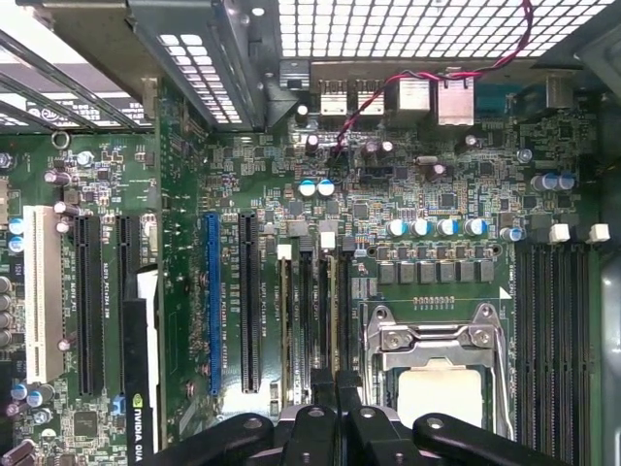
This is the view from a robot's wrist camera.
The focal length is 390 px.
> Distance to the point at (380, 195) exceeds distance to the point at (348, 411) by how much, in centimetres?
7.6
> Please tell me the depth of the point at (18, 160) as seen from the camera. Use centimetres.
19.5
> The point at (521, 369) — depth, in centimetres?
20.1
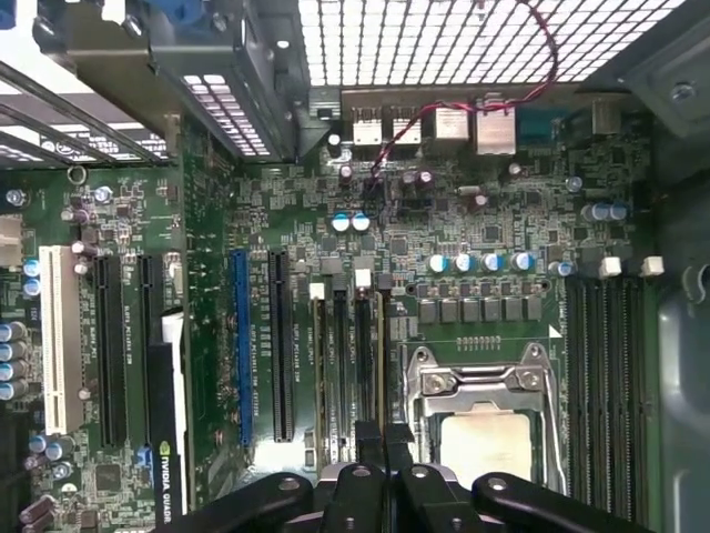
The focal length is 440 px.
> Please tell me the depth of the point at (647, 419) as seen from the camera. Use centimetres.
21.5
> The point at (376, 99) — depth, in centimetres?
18.6
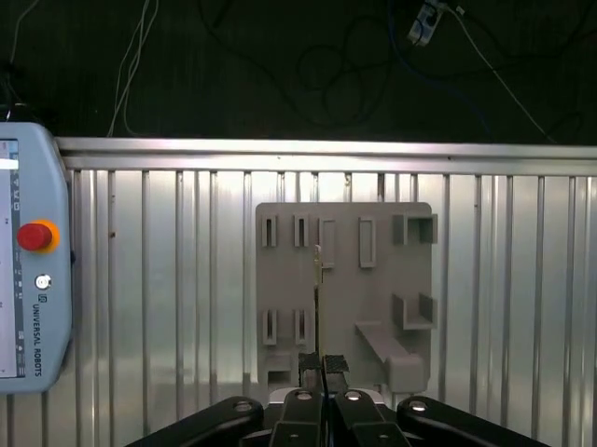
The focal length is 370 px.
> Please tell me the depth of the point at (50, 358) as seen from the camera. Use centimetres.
39.9
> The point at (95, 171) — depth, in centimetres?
43.0
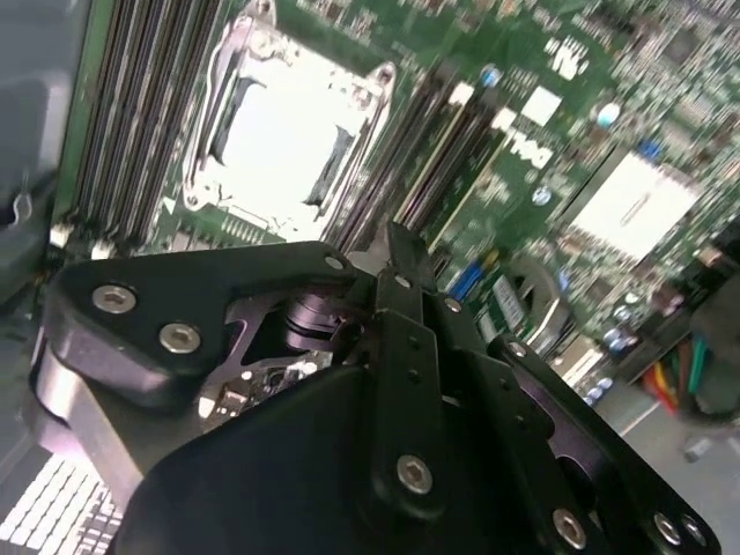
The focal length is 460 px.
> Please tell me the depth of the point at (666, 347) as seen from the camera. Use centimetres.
23.7
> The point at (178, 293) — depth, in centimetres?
8.1
